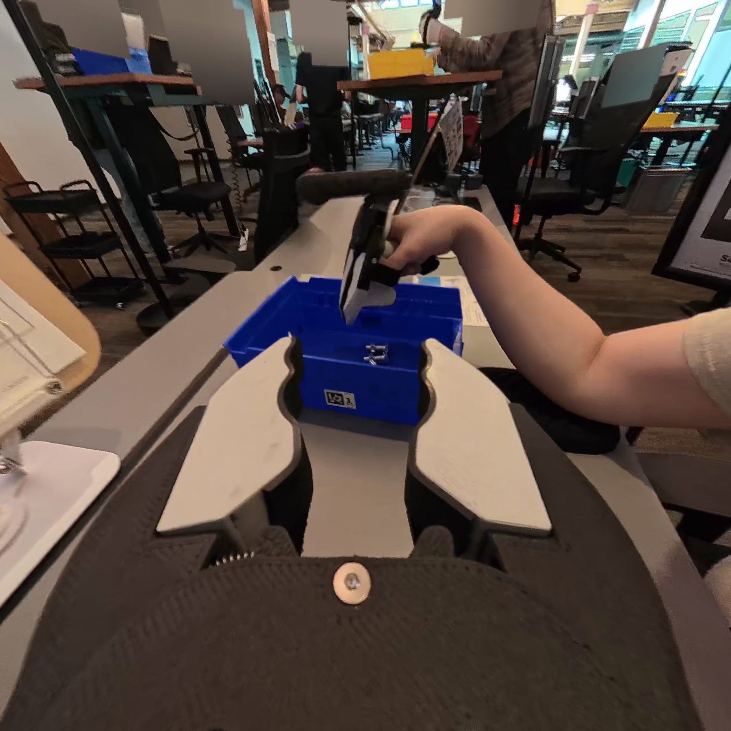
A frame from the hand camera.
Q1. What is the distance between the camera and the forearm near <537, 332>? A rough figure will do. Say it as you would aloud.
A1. Thirty-seven centimetres

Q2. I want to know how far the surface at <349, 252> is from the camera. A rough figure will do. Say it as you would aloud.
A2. Forty-three centimetres

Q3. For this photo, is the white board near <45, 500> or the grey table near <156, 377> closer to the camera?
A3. The white board

